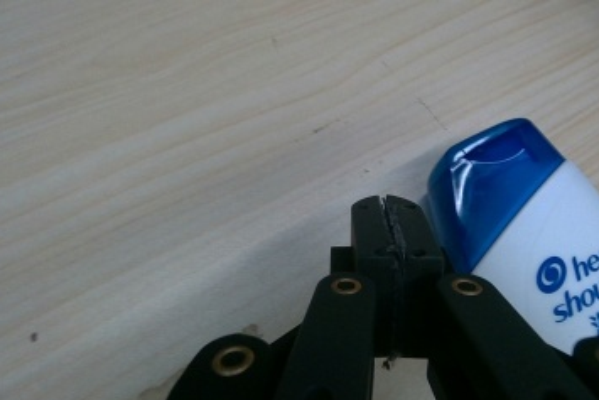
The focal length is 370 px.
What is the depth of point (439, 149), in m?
0.152
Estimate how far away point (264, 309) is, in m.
0.120
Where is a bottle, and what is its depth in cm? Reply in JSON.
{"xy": [530, 232], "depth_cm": 10.2}
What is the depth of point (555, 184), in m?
0.107
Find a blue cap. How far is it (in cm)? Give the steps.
Position in the image: (493, 169)
Endpoints: (444, 155), (515, 214)
Apparent span = √((515 - 444)² + (214 - 155)²) = 92 px
Actual span ≈ 2.8 cm
Distance = focal length × actual span / apparent span = 370 × 2.8 / 92 = 11.3 cm
